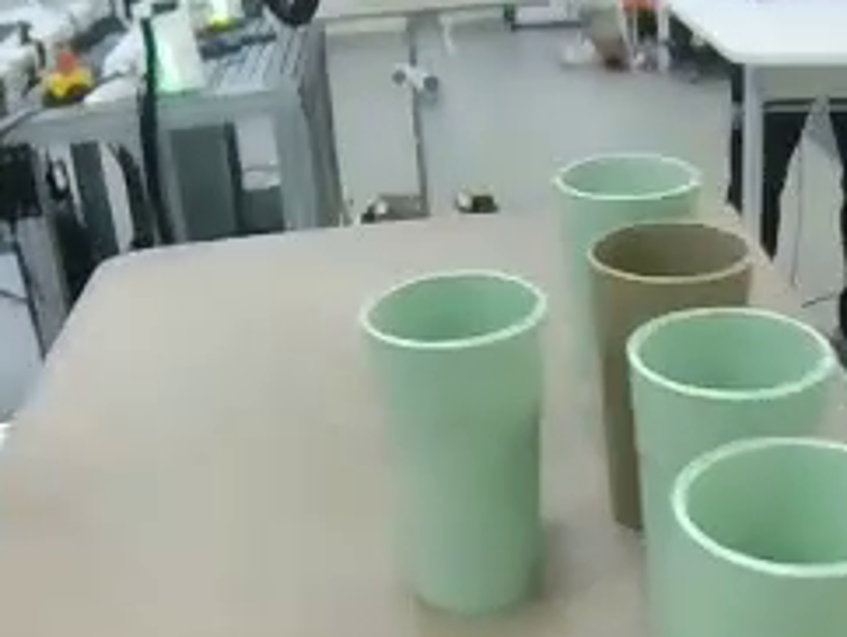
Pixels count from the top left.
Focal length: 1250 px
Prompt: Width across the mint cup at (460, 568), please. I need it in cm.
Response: 7cm

